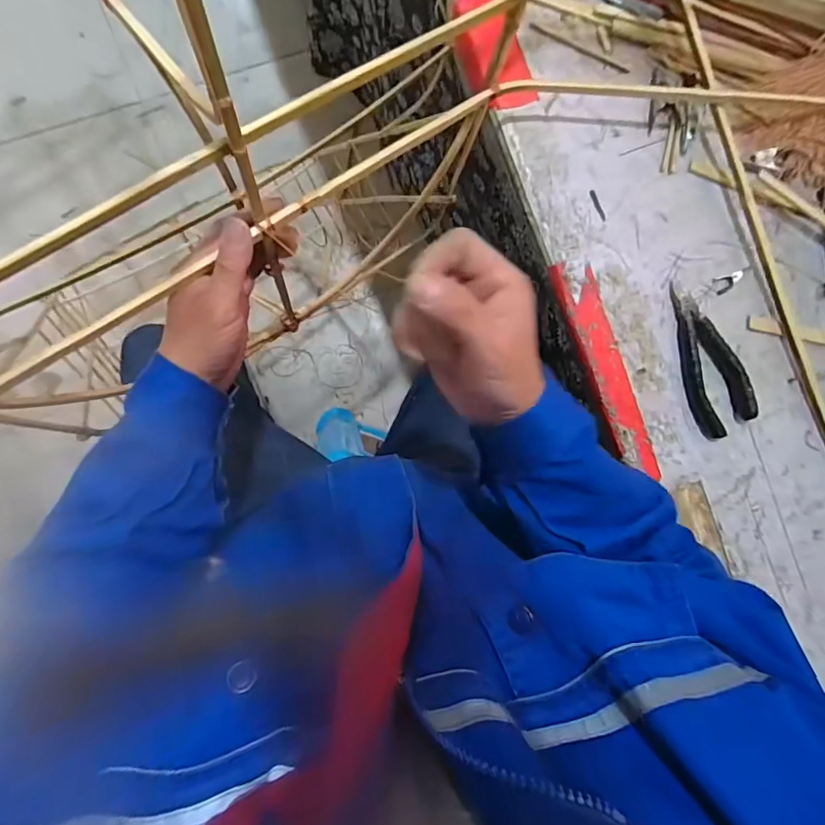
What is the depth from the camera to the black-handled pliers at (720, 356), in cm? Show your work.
Edge pixels: (669, 284), (726, 436)
Real size parallel to the image plane ≈ 16.1 cm
Size in the image = √((726 − 669)² + (436 − 284)²) = 162 px
Focal length ≈ 470 px
Depth = focal length × real size / size in the image = 470 × 16.1 / 162 = 46.7 cm
